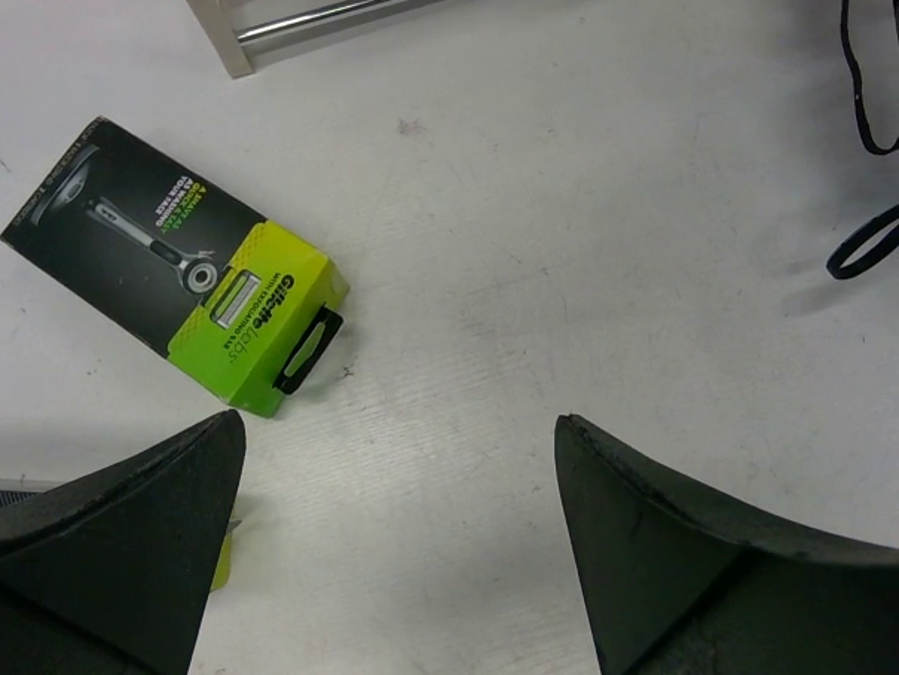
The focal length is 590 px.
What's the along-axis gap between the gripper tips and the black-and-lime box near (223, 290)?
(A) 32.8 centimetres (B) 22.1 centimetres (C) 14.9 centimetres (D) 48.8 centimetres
C
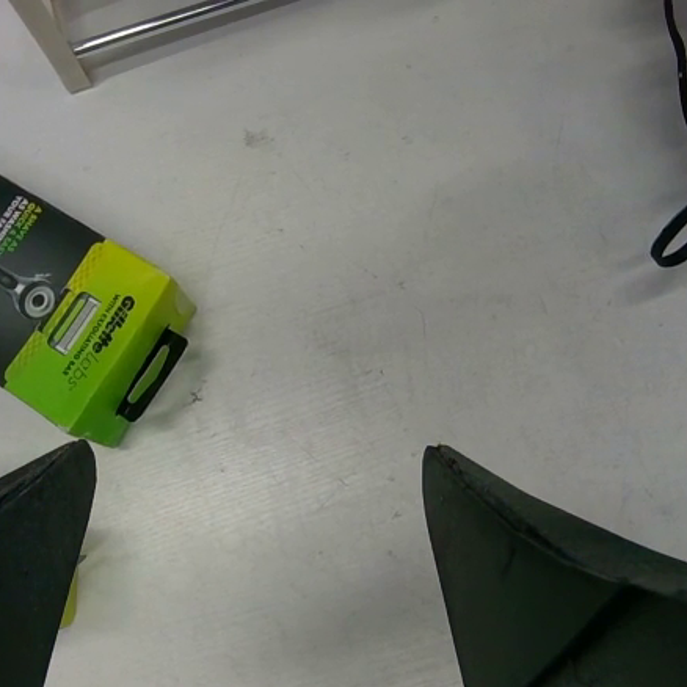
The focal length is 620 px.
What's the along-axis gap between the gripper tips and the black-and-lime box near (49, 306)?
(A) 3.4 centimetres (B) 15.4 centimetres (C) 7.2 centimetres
B
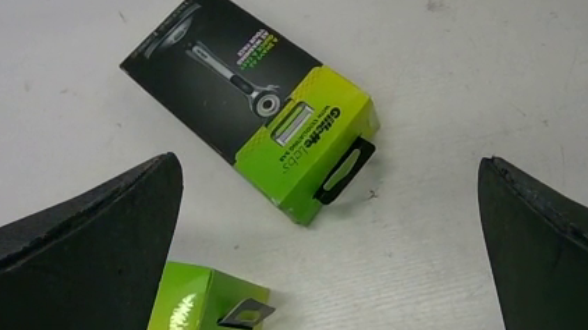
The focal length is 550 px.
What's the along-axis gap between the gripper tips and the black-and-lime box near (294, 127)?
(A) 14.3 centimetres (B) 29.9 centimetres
A
